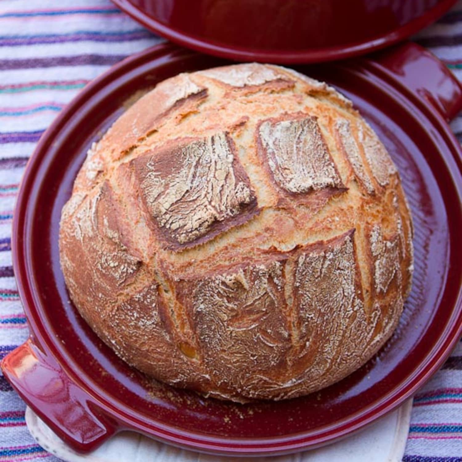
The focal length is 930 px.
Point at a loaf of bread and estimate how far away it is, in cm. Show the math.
Location: (240, 235)
Edges: (68, 202), (411, 269)
Apparent size = sqrt((411 - 68)**2 + (269 - 202)**2) = 349 px
Actual size ~ 22.5 cm
Depth = focal length * actual size / apparent size = 930 * 22.5 / 349 = 60.0 cm
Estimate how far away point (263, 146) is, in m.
0.60
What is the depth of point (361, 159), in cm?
61.7
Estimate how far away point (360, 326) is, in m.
0.61
